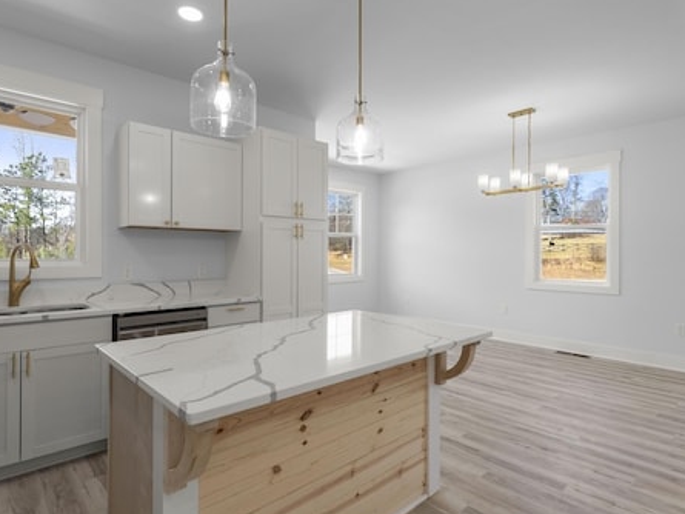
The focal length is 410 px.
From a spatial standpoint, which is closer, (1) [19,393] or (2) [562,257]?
(1) [19,393]

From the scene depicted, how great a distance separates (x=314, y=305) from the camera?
372cm

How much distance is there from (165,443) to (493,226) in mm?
5292

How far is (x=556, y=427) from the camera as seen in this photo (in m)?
2.97

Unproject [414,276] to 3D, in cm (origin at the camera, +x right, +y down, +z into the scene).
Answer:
(117, 30, 669)

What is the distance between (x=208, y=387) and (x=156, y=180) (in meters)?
2.34

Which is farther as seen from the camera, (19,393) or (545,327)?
(545,327)

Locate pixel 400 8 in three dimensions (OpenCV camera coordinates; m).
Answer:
(0.34, -1.45, 2.36)

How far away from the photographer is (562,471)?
7.87ft

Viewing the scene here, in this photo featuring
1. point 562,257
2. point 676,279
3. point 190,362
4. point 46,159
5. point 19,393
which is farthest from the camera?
point 562,257

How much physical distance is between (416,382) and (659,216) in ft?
13.0

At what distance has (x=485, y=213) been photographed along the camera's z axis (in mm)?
5794

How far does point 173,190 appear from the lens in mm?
3097

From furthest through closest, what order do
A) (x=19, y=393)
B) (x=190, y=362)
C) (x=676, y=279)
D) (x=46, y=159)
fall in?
1. (x=676, y=279)
2. (x=46, y=159)
3. (x=19, y=393)
4. (x=190, y=362)

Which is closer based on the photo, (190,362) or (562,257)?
(190,362)

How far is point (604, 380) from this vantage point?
157 inches

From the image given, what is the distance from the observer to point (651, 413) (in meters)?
3.22

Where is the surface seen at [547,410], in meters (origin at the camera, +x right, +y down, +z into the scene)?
(1.59, 1.19, 3.26)

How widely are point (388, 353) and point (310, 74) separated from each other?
8.27 feet

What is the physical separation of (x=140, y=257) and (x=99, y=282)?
0.34 meters

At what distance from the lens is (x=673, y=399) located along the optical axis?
3500 mm

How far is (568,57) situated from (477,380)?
2819 mm

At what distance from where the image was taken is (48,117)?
2.85 m
